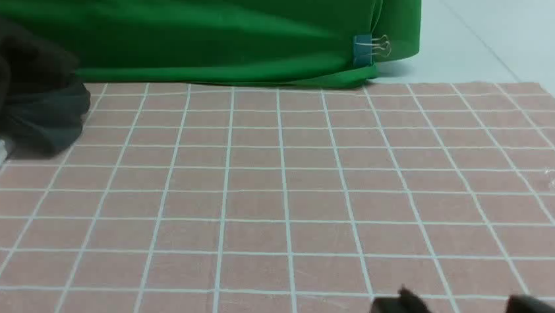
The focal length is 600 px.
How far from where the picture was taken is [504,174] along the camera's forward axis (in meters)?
0.51

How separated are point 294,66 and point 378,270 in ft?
1.06

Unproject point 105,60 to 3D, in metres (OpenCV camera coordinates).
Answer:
(-0.192, -0.107, 0.660)

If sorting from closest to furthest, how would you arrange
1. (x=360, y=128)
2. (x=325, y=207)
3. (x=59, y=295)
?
(x=59, y=295), (x=325, y=207), (x=360, y=128)

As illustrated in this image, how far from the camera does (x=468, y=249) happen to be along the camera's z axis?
0.42 m

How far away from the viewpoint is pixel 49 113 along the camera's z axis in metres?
0.52

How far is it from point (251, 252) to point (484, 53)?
1.606 ft

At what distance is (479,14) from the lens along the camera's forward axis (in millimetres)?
916

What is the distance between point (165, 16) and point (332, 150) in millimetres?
243

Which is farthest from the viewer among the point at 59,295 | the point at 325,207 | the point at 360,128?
the point at 360,128

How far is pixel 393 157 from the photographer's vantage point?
528mm

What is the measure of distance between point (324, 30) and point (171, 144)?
0.733ft

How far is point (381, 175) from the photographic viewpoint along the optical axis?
19.76 inches

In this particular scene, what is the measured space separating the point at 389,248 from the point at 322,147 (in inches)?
6.01

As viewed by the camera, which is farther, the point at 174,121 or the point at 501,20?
the point at 501,20

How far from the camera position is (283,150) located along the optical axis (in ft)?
1.76

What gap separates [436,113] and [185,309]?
1.166ft

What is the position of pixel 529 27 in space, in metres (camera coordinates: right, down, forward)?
(0.345, -0.176, 0.863)

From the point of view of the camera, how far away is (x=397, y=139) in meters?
0.56

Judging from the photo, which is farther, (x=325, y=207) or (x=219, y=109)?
(x=219, y=109)

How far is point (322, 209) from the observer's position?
17.86 inches

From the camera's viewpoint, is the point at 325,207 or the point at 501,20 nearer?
the point at 325,207

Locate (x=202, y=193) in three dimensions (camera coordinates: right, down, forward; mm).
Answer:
(-59, 29, 471)
